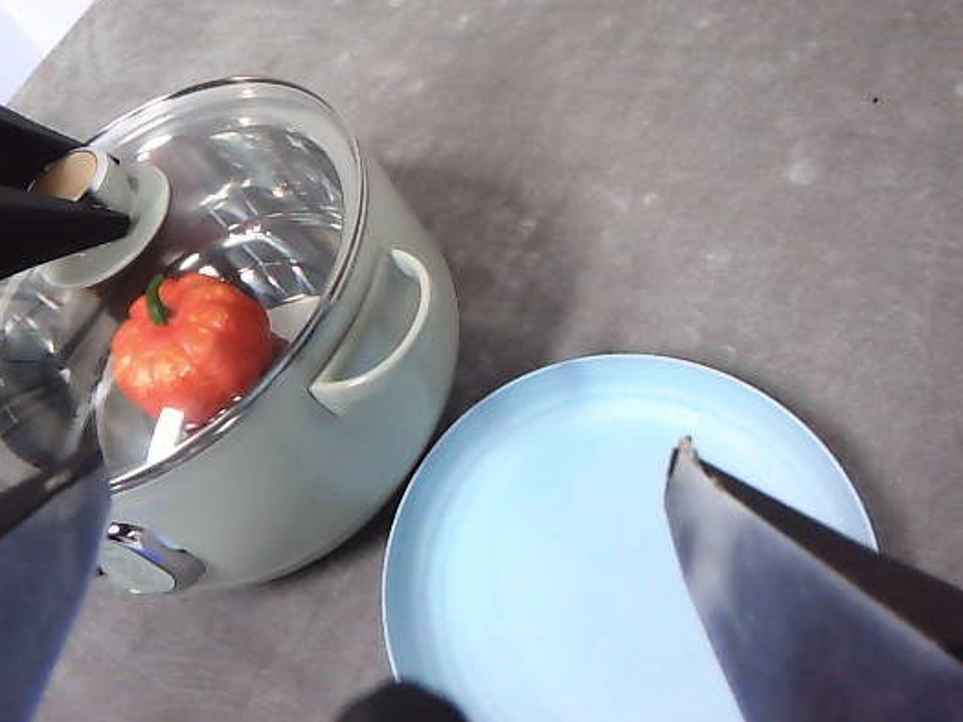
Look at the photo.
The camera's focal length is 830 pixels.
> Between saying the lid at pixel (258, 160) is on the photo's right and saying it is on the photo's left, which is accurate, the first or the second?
the second
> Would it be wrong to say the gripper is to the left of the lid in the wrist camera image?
yes
